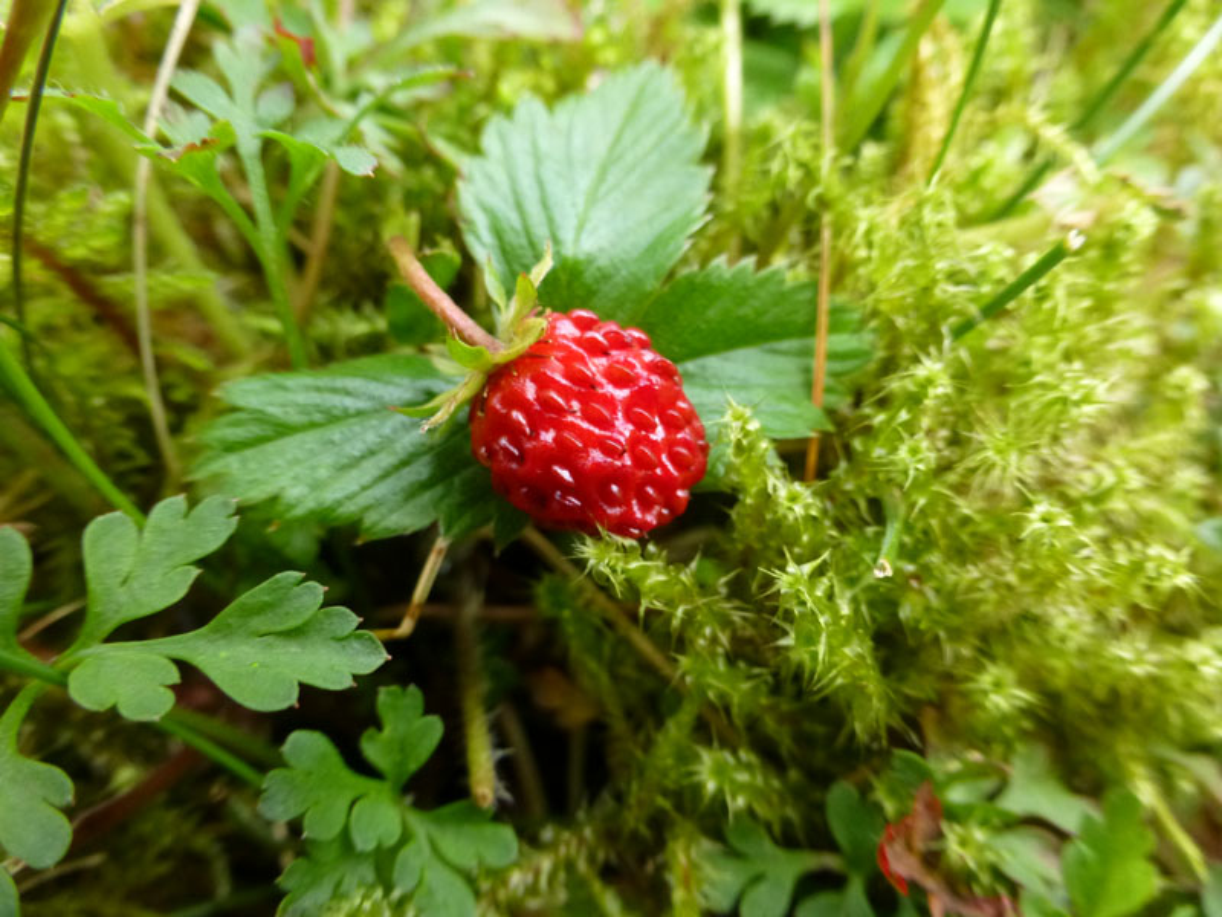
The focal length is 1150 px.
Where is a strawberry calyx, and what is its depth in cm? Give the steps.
Pixel: (469, 335)
Endpoints: (423, 430), (549, 242)
Span in pixels = √((549 - 423)² + (430 - 242)²) = 226 px
Actual span ≈ 1.1 cm
Distance from the camera = focal length × actual span / span in pixels = 1150 × 1.1 / 226 = 5.6 cm
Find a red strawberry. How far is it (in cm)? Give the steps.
Pixel: (590, 428)
Endpoints: (492, 373), (691, 486)
Span in pixels = √((691 - 492)² + (486 - 373)²) = 229 px
Actual span ≈ 1.1 cm
Distance from the camera = focal length × actual span / span in pixels = 1150 × 1.1 / 229 = 5.5 cm
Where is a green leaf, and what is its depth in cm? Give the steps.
Pixel: (352, 450)
Endpoints: (214, 422), (523, 517)
Span in pixels = √((523 - 214)² + (517 - 422)²) = 323 px
Actual span ≈ 1.7 cm
Distance from the camera = focal length × actual span / span in pixels = 1150 × 1.7 / 323 = 6.1 cm
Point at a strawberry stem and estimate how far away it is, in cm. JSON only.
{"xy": [439, 298], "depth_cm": 6.0}
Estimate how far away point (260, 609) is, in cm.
5.5
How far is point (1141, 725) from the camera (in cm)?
6.6
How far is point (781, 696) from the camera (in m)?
0.063
